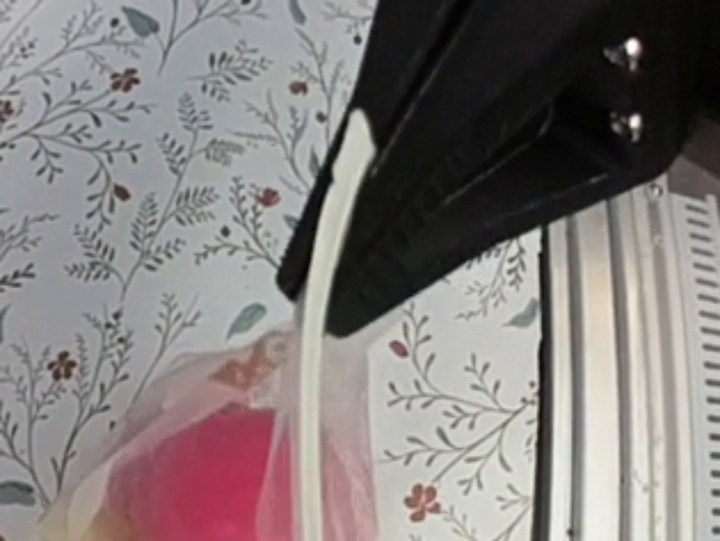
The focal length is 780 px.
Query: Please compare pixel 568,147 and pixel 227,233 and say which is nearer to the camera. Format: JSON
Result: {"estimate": "pixel 568,147"}
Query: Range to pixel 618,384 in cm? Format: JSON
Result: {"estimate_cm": 41.1}
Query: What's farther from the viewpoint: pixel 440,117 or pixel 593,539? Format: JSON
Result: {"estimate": "pixel 593,539"}
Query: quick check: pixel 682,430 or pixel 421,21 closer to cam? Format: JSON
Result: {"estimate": "pixel 421,21"}
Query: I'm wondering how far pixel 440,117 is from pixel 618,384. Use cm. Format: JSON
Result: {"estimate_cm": 34.0}
